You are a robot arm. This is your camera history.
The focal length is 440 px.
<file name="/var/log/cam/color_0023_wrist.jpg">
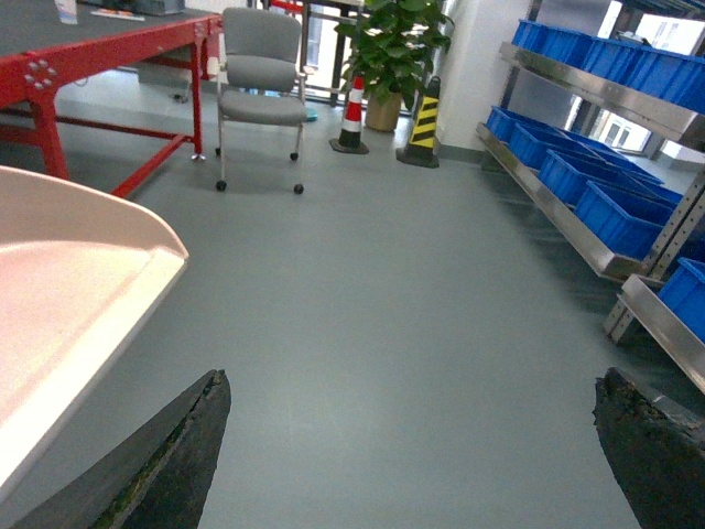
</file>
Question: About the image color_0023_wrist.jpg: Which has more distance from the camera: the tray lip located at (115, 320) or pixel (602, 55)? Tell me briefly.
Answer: Pixel (602, 55) is further away.

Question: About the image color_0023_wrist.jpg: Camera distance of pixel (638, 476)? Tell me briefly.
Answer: About 8.5 centimetres from the camera.

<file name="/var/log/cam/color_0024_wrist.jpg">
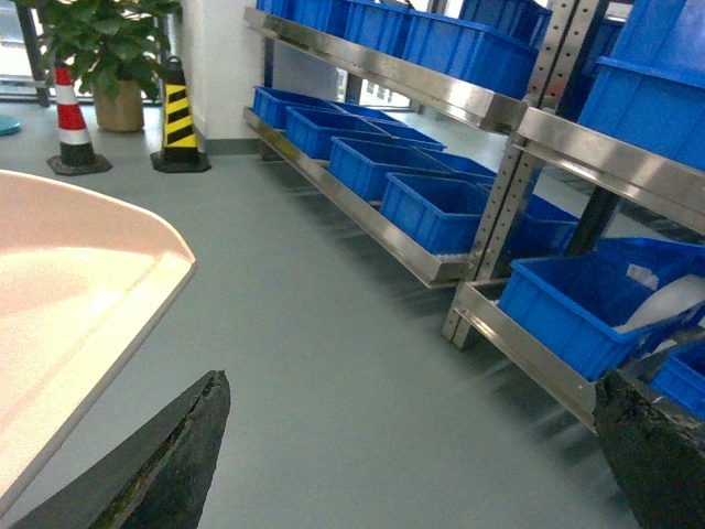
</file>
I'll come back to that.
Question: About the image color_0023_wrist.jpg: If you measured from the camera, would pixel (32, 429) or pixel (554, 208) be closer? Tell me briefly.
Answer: Pixel (32, 429) is closer to the camera.

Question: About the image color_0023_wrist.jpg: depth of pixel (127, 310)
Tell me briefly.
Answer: Depth: 24.1 centimetres.

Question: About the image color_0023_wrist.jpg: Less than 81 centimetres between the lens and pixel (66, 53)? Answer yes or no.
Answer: no

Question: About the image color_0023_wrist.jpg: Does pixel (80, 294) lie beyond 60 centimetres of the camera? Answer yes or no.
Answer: no

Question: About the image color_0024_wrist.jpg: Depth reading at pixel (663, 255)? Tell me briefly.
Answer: That's 157.9 centimetres.

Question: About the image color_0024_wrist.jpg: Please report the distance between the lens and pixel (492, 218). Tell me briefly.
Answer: About 151.1 centimetres.

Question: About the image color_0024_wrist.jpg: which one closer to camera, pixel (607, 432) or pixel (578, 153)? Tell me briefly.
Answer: Closer: pixel (607, 432)

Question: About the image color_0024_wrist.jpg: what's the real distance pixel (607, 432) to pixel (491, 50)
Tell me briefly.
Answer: Straight line: 144.4 centimetres.

